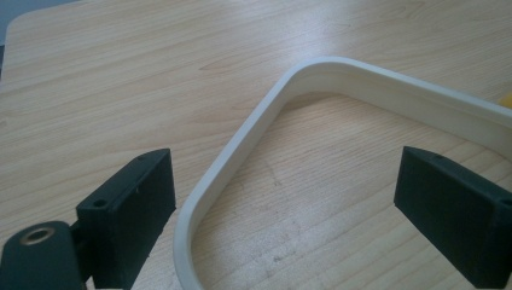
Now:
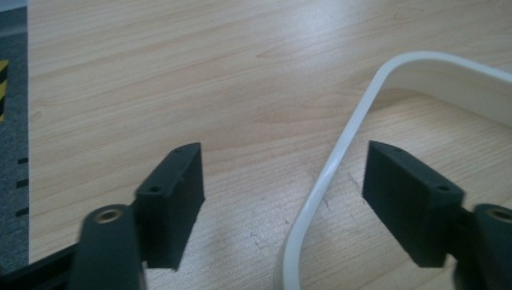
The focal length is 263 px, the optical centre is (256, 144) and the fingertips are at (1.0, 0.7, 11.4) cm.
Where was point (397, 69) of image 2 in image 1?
[300, 73]
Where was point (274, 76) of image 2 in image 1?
[212, 85]
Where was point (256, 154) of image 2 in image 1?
[187, 148]
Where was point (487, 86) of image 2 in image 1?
[382, 83]
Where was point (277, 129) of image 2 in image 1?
[208, 128]
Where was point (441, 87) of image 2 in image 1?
[350, 87]
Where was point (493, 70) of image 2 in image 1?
[383, 70]
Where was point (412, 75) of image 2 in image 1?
[324, 78]
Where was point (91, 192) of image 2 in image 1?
[41, 185]
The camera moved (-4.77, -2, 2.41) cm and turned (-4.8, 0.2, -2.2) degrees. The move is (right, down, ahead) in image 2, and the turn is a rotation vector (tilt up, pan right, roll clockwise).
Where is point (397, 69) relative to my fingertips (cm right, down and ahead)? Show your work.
Match in image 1: (300, 73)
Lens distortion: small
Without the rotation = (300, 73) rotated by (4.8, -0.2, 2.2) degrees = (303, 51)
Shift in x = 303 − 397 = -94 px
Pixels from centre = 303 − 256 = 47 px
Depth = (focal length × move right − pixels from centre × move ahead) / shift = (263 × (-4.77) − 47 × 2.41) / (-94) = (-1254.51 − 113.27) / (-94) = -1367.78 / (-94) = 14.6 cm
Right of the camera = (x − centre x) × depth / focal length = (397 − 256) × 14.6 / 263 = 7.8 cm
Down from the camera = (y − centre y) × depth / focal length = (69 − 144) × 14.6 / 263 = -4.2 cm
Offset = (right, down, depth) − fingertips = (7.8, -4.2, 14.6) − (1.0, 0.7, 11.4) = (6.8, -4.9, 3.2) cm
If I closed now, would that point be between the fingertips? no
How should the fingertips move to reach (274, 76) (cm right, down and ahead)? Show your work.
Match in image 1: (212, 85)
Lens distortion: small
Without the rotation = (212, 85) rotated by (4.8, -0.2, 2.2) degrees = (213, 60)
Shift in x = 213 − 274 = -61 px
Pixels from centre = 213 − 256 = -43 px
Depth = (focal length × move right − pixels from centre × move ahead) / shift = (263 × (-4.77) − (-43) × 2.41) / (-61) = (-1254.51 − (-103.63)) / (-61) = -1150.88 / (-61) = 18.9 cm
Right of the camera = (x − centre x) × depth / focal length = (274 − 256) × 18.9 / 263 = 1.3 cm
Down from the camera = (y − centre y) × depth / focal length = (76 − 144) × 18.9 / 263 = -4.9 cm
Offset = (right, down, depth) − fingertips = (1.3, -4.9, 18.9) − (1.0, 0.7, 11.4) = (0.3, -5.6, 7.5) cm
If I closed now, would that point be between the fingertips? no
